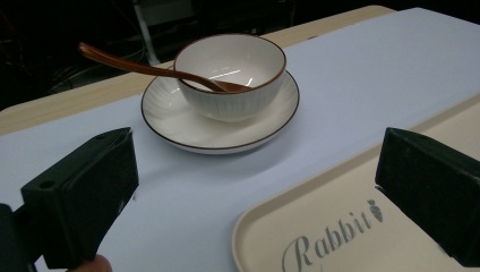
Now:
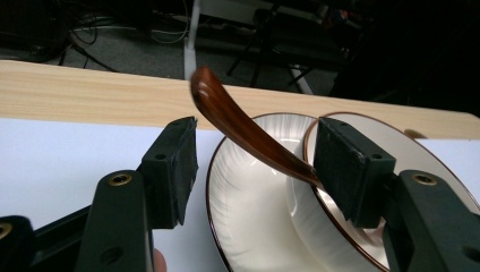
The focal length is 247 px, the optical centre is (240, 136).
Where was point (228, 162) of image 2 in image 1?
[158, 98]
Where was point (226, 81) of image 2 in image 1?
hidden
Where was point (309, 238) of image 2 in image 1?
[193, 104]
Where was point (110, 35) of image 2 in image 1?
[82, 80]
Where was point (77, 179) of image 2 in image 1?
[78, 140]
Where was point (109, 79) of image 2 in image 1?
[79, 92]
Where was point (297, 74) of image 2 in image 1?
hidden
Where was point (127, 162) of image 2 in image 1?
[103, 123]
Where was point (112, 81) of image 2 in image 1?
[82, 92]
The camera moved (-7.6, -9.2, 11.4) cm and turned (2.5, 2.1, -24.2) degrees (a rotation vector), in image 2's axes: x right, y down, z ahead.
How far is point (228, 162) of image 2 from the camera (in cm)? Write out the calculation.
Same point in image 1: (158, 98)
Lens distortion: small
Corrected for the turn = (158, 98) rotated by (-2.5, -2.1, 24.2) degrees = (170, 76)
Parallax in y = 76 - 162 = -86 px
Pixels from centre = 76 - 136 = -60 px
Depth = (focal length × move down - pixels from centre × move ahead) / parallax = (247 × (-9.2) - (-60) × 11.4) / (-86) = (-2272.4 - (-684)) / (-86) = -1588.4 / (-86) = 18.5 cm
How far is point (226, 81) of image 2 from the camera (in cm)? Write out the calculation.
Same point in image 1: hidden, so can't triangulate
Estimated depth ≈ 140.5 cm
